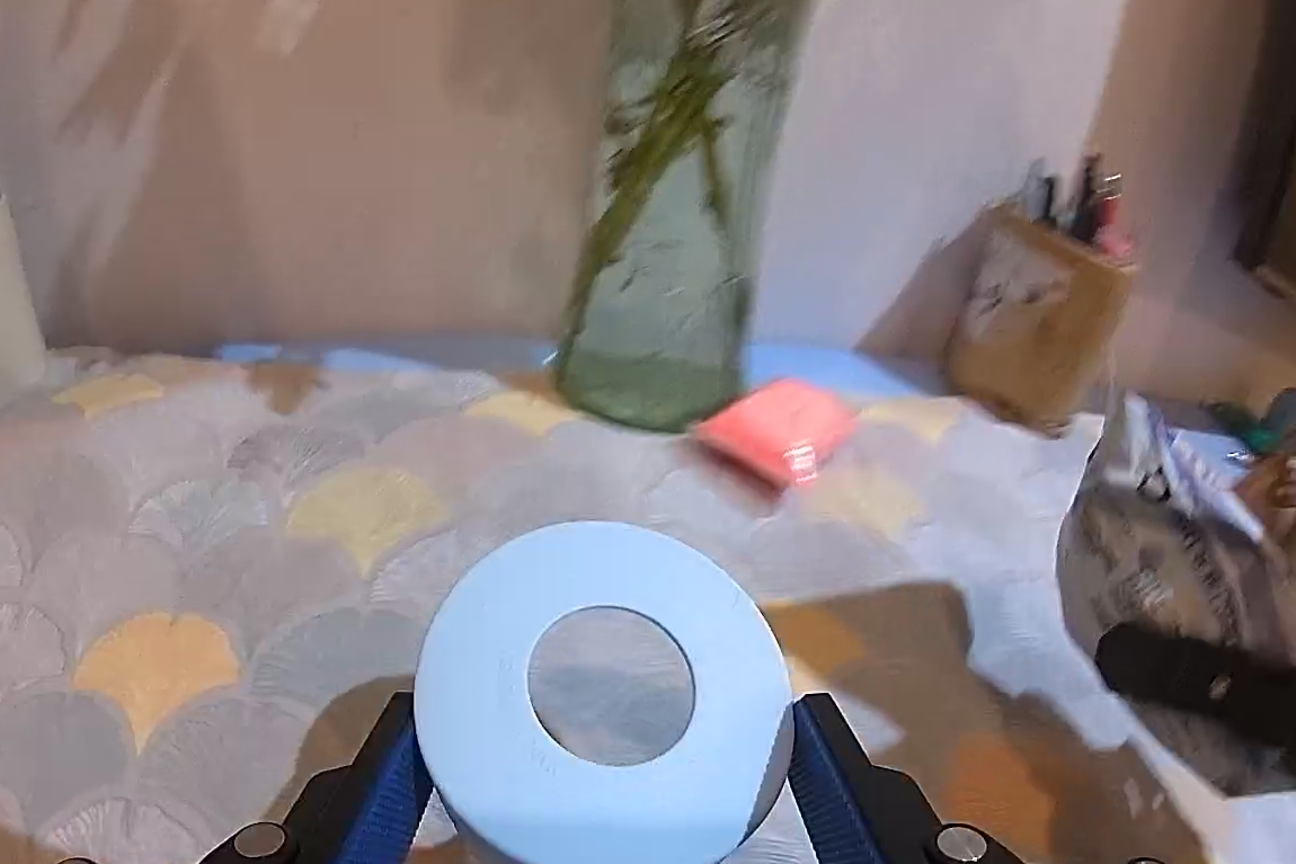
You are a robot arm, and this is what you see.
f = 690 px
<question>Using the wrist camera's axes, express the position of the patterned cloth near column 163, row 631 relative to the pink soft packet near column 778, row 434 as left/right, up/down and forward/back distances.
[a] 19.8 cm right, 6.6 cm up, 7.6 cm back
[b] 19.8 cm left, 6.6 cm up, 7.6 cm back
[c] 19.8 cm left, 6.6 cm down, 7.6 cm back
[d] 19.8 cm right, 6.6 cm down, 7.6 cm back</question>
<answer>c</answer>
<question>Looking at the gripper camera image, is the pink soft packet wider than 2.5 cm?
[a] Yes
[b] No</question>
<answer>a</answer>
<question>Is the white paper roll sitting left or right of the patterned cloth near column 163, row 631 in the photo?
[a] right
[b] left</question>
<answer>a</answer>
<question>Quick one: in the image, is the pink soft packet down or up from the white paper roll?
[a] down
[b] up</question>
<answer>b</answer>
